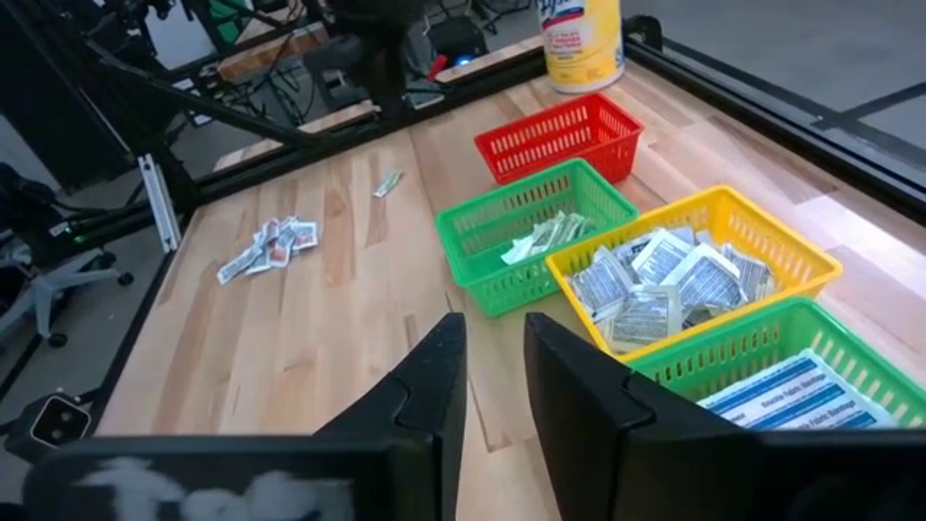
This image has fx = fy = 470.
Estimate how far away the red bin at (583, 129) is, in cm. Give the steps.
Physical size ≈ 17.5 cm
Edges: (475, 139), (637, 137)
Size in the image = sqrt((637 - 475)^2 + (139 - 137)^2) = 162 px
Distance from the camera = focal length * physical size / size in the image = 470 * 17.5 / 162 = 50.8 cm
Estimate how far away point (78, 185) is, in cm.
357.5
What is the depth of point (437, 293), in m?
0.451
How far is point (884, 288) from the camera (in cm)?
32.1
